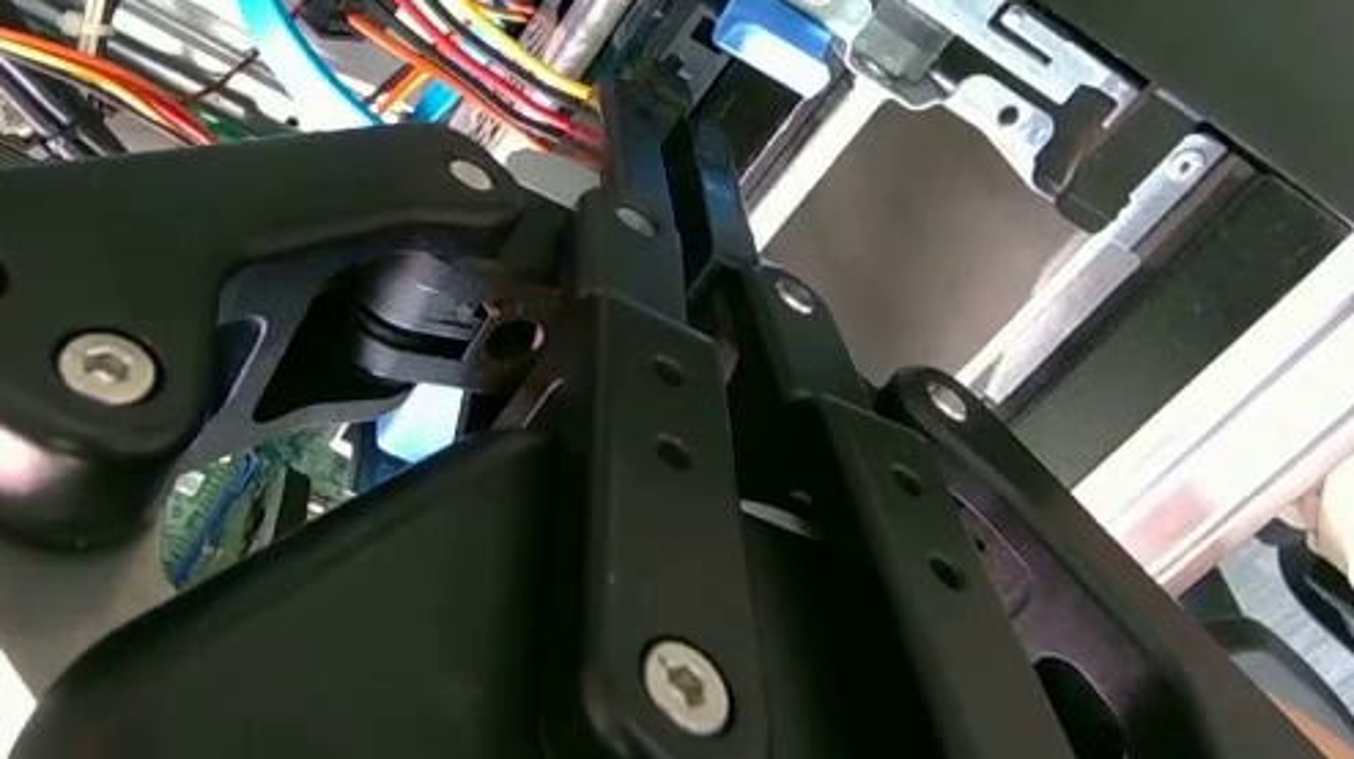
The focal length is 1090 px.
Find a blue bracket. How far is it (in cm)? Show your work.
Pixel: (774, 31)
Endpoints: (725, 7), (829, 67)
Size in pixels = √((829 - 725)² + (67 - 7)²) = 120 px
True size ≈ 1.7 cm
Distance from the camera = focal length · true size / size in pixels = 1090 · 1.7 / 120 = 15.4 cm
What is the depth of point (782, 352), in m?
0.11
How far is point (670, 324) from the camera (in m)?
0.10
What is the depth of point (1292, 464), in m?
0.41
